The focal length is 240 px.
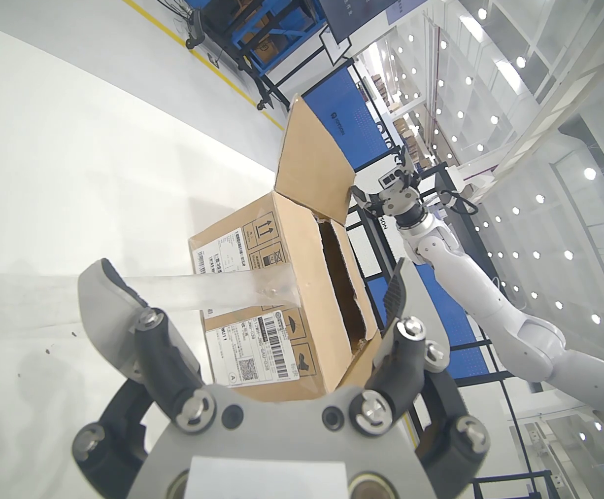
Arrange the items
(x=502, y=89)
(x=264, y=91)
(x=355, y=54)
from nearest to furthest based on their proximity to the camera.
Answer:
(x=264, y=91)
(x=355, y=54)
(x=502, y=89)

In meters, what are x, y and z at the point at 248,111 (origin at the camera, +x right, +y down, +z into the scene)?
(-0.546, -1.407, 2.337)

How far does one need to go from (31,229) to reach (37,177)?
0.058m

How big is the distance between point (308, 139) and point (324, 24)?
3.396 meters

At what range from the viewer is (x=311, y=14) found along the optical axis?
6.689 ft

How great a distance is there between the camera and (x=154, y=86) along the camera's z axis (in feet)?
4.268

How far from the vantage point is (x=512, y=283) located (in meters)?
4.995

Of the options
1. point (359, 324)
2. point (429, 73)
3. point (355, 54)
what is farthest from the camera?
point (429, 73)

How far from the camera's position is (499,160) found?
179.46 inches

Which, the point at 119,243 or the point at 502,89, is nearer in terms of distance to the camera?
the point at 119,243

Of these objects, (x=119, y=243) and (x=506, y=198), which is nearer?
(x=119, y=243)

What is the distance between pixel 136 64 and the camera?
1232mm

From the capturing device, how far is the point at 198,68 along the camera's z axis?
1811mm

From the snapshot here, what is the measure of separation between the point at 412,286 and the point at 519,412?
4784 mm

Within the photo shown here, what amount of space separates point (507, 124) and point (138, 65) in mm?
5823

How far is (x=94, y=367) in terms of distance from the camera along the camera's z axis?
0.191 meters

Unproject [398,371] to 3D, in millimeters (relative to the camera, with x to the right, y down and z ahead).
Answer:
(29, 37, 72)

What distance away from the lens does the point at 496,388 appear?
288.9 centimetres

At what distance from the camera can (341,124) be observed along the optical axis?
3353mm

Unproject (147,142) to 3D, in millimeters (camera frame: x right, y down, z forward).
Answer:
(-236, -165, 338)

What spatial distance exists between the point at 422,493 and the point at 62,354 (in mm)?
269

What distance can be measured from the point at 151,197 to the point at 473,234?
1.001 m
